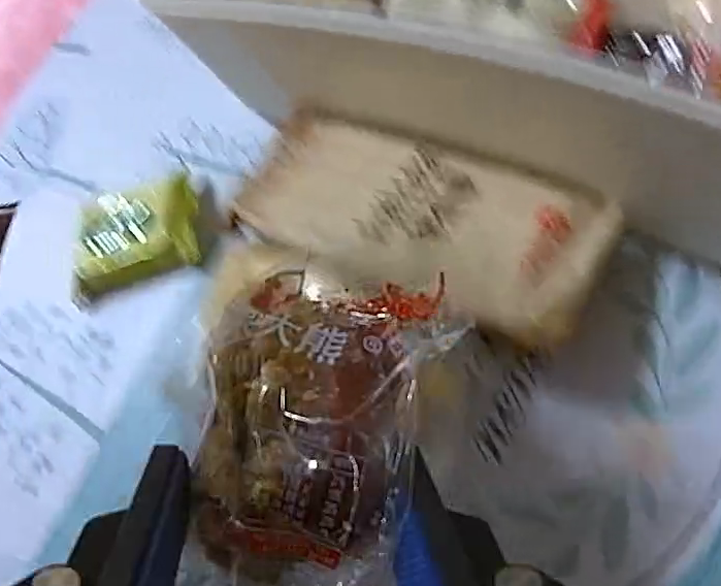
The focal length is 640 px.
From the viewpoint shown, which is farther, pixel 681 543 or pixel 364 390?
pixel 681 543

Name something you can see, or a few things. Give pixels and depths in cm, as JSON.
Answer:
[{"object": "pale packets", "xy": [427, 218], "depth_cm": 19.2}]

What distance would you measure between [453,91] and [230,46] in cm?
8.8

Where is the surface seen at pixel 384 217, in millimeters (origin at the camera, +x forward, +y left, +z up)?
(195, -7, 23)

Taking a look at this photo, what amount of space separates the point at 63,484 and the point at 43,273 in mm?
111

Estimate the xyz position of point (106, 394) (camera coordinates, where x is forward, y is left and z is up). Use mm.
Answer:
(251, 107, -43)

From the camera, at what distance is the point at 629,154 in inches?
6.23

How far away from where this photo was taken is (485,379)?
0.206 meters

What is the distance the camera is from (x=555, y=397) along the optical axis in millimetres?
196

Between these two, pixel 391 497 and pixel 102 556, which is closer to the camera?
pixel 102 556

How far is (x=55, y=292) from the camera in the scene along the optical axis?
28.5 centimetres

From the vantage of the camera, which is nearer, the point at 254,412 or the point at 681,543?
the point at 254,412

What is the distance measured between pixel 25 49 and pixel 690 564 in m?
0.773

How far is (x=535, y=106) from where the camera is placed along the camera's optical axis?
161 millimetres

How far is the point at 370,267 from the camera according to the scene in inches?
7.26

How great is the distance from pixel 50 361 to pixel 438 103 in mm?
208

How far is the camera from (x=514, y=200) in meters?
0.190

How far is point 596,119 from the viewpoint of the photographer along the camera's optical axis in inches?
5.97
